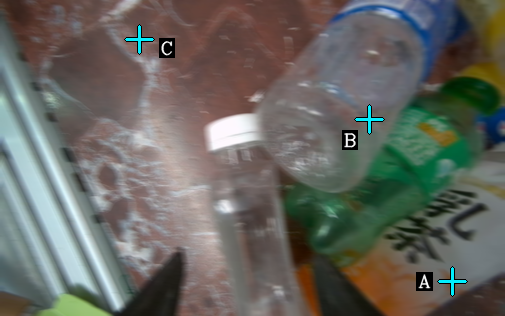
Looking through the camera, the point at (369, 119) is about 8 centimetres away.
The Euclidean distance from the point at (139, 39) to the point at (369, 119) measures 19 centimetres.
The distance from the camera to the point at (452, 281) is 10 centimetres.
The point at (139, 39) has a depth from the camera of 16 centimetres.
